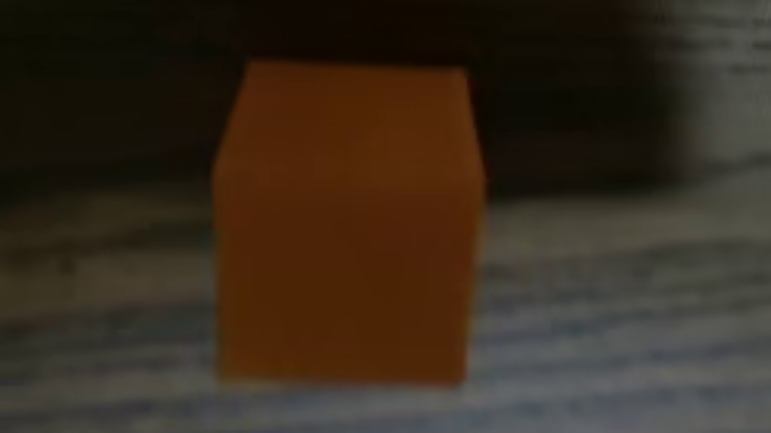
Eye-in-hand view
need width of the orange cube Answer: Approximately 2.5 cm.
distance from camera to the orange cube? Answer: The camera is 9.6 cm from the orange cube.
